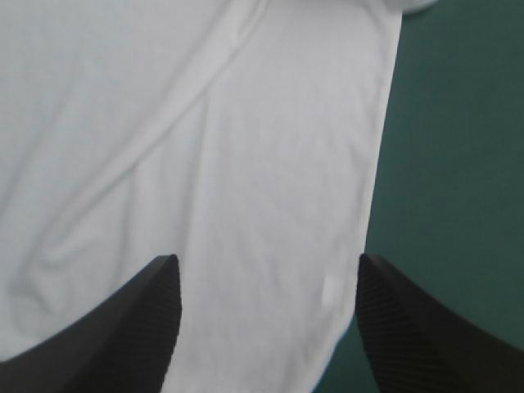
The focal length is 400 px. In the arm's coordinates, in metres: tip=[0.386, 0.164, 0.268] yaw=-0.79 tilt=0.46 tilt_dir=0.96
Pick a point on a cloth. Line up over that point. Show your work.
Cloth: pixel (206, 131)
Spot straight below the gripper: (283, 243)
Offset right in the picture ≈ -0.056 m
Offset up in the picture ≈ 0.081 m
Picture right, in the arm's axes = (cos(yaw), sin(yaw)) = (cos(-0.79), sin(-0.79)) = (0.704, -0.710)
Picture up, in the arm's axes = (-sin(yaw), cos(yaw)) = (0.710, 0.704)
Move = offset right × picture right + offset up × picture up = -0.056 × (0.704, -0.710) + 0.081 × (0.710, 0.704) = (0.018, 0.097) m
Goal = tip + move = (0.386, 0.164) + (0.018, 0.097) = (0.404, 0.261) m
Distance to move = √(0.018² + 0.097²) = 0.099 m
Lined up already (within 0.02 m)? 0.099 ≥ 0.02, so no
